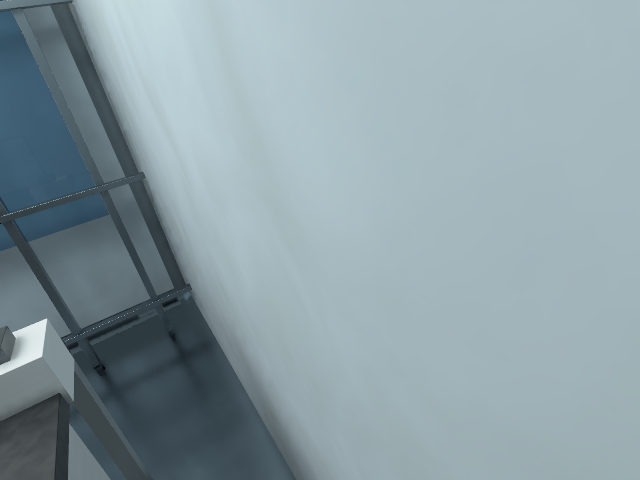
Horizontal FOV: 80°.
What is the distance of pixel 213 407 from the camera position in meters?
2.079

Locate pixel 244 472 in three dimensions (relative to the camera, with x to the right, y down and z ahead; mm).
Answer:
(-341, 1051, 1718)

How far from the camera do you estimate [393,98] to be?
233mm

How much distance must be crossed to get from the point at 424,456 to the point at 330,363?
7.46 inches

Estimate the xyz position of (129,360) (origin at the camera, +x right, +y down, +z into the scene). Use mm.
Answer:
(-1286, 813, 2567)

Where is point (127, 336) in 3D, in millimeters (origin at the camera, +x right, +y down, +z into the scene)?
(-1425, 715, 2816)

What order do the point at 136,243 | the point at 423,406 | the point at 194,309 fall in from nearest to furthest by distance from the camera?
the point at 423,406 < the point at 136,243 < the point at 194,309

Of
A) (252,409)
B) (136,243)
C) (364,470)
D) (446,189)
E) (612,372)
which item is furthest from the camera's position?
(136,243)

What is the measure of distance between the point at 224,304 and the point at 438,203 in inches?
50.09

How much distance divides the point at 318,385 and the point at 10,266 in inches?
99.26

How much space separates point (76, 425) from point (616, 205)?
8.899 feet

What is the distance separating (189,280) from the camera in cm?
261.5

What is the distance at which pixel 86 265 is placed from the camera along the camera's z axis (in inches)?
100.24

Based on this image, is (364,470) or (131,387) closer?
(364,470)

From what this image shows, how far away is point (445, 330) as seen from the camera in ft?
0.919

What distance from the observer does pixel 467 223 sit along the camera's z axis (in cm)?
22.0

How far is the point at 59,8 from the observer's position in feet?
7.481

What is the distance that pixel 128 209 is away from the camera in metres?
2.573

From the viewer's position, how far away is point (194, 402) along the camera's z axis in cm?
213.5

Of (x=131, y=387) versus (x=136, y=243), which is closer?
(x=131, y=387)

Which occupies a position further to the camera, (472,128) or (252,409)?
(252,409)

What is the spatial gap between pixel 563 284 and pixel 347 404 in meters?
0.448

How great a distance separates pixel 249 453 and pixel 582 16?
2.031 meters
